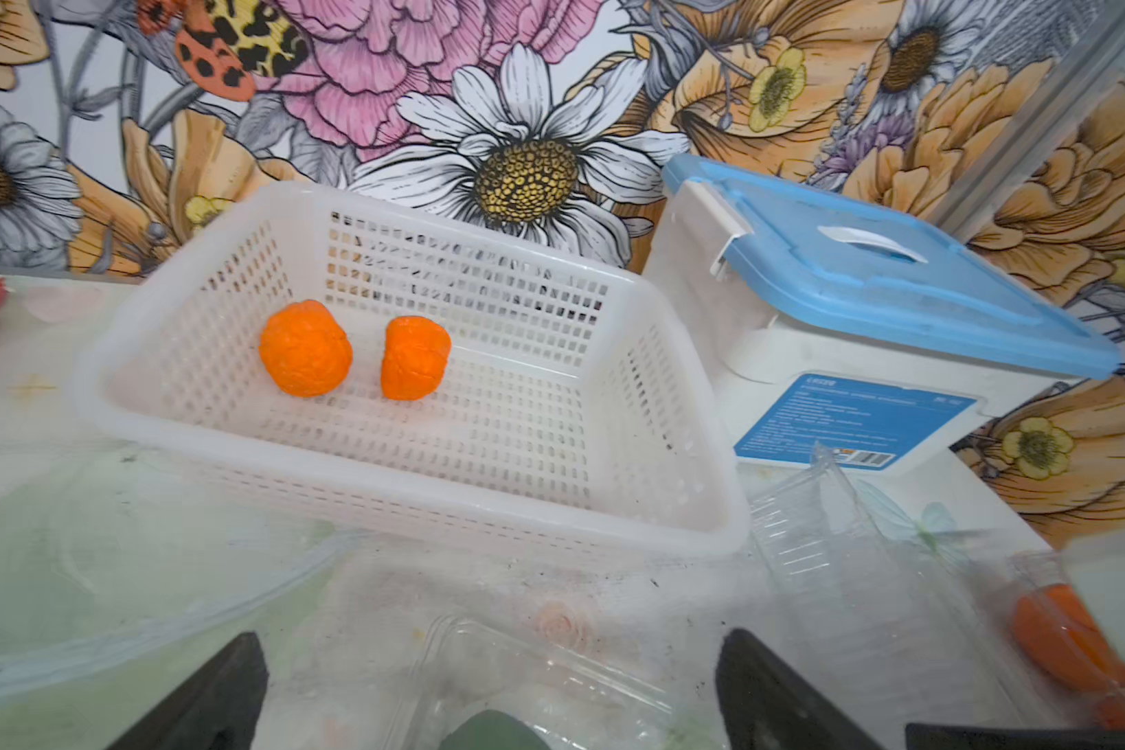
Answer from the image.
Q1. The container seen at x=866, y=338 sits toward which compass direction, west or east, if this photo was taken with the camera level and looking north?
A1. east

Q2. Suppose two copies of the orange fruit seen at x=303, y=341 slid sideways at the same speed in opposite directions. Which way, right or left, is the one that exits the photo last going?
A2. right

